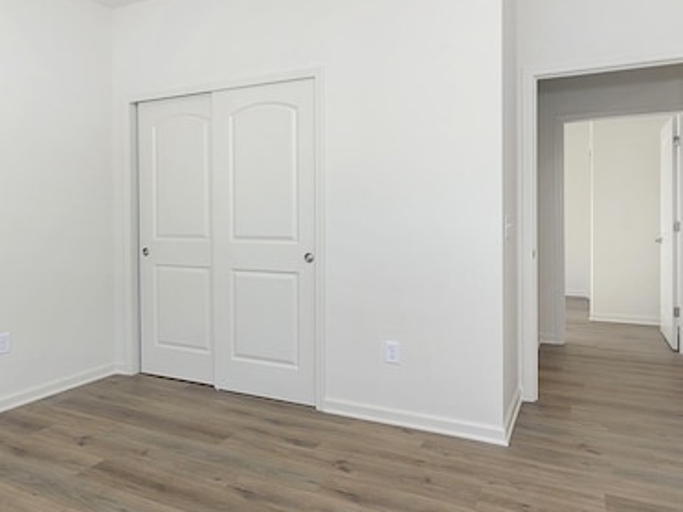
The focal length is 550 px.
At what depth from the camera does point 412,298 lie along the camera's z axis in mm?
3111

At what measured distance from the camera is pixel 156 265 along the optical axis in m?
3.96

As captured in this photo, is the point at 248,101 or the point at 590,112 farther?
the point at 590,112

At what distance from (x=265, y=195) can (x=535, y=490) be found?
2.14 m

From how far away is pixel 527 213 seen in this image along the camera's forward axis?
11.6 feet

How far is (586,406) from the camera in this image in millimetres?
3581

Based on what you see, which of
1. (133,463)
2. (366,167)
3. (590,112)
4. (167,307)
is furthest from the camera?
(590,112)

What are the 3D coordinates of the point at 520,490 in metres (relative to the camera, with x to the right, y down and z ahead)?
(0.74, 0.98, 2.49)

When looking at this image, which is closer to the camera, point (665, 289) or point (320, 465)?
point (320, 465)

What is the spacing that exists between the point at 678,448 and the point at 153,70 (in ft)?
12.6

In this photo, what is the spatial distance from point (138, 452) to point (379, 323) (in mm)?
1435

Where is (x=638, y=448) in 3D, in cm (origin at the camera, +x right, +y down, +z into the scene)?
(144, 94, 296)

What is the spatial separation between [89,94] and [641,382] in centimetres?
437

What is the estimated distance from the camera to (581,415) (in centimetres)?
342

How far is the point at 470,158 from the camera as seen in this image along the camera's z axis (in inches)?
114

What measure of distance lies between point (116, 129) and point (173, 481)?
260cm

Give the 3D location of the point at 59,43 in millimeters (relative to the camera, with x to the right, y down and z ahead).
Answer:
(-1913, -1444, 3456)

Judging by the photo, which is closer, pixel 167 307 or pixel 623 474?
pixel 623 474

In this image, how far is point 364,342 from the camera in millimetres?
3255

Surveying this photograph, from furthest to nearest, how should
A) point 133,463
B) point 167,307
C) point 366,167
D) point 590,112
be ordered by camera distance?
1. point 590,112
2. point 167,307
3. point 366,167
4. point 133,463

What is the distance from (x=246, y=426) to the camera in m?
3.11

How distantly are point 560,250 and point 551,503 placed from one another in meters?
3.18

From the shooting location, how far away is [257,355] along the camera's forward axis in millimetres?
3615
